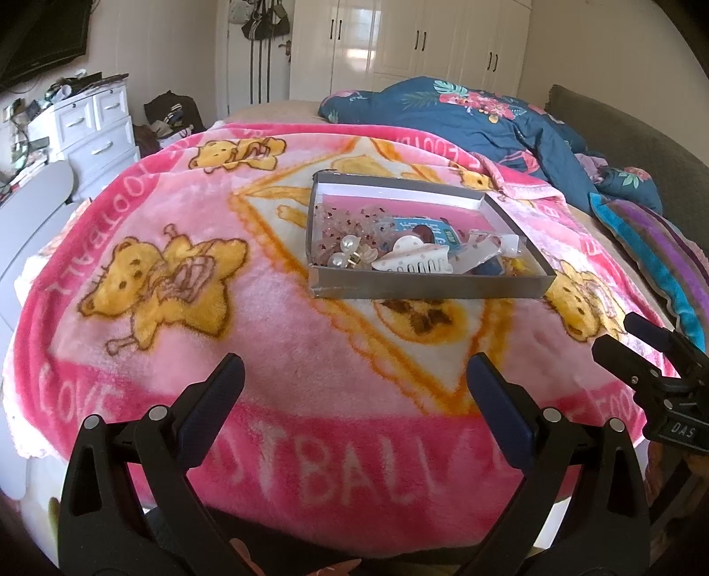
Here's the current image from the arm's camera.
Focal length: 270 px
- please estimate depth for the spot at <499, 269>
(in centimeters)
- 28.3 cm
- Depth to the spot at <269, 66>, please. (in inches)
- 88.8 in
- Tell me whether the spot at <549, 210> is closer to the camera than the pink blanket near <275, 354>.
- nope
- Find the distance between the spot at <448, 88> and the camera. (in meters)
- 0.621 m
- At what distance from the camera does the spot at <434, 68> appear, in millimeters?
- 1938 mm
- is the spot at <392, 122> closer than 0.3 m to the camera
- nope
